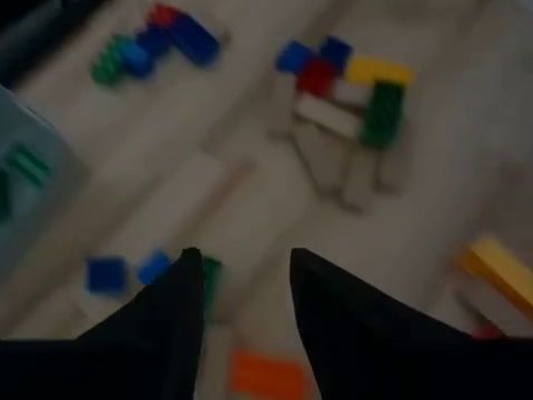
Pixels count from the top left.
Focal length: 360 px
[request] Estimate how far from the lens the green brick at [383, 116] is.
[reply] That's 0.35 metres.
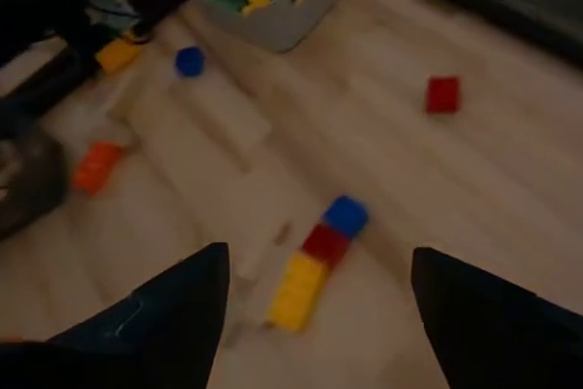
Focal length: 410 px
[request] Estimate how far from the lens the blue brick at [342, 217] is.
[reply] That's 0.38 metres.
